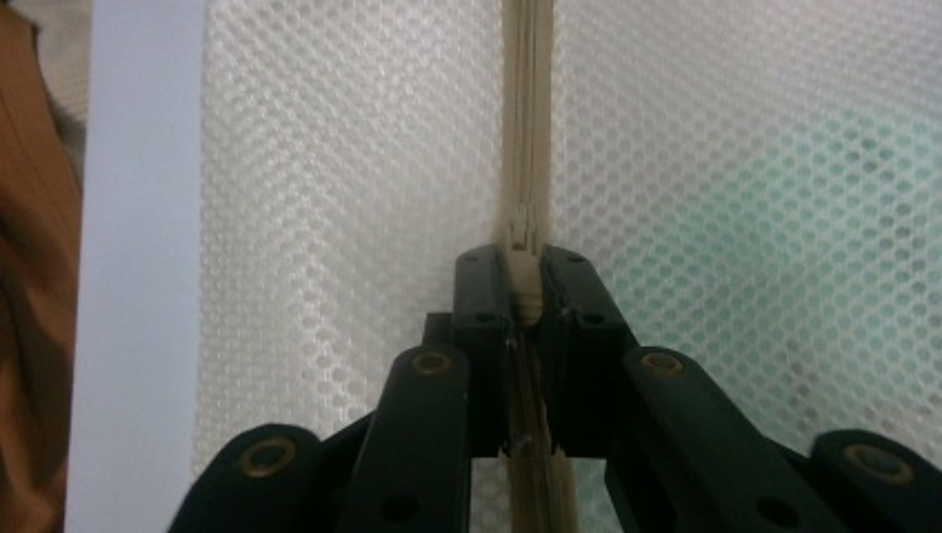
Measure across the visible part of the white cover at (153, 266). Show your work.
True size ≈ 3.0 cm
Edges: (82, 263), (199, 269)
Size in the image = √((199 - 82)² + (269 - 263)²) = 117 px
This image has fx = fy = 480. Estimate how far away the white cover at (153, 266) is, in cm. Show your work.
Distance = focal length × true size / size in the image = 480 × 3.0 / 117 = 12.3 cm
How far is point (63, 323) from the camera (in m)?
0.19
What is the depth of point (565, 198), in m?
0.10
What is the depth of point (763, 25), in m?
0.12
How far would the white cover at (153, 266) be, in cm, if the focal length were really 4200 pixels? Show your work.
Distance = focal length × true size / size in the image = 4200 × 3.0 / 117 = 107.7 cm
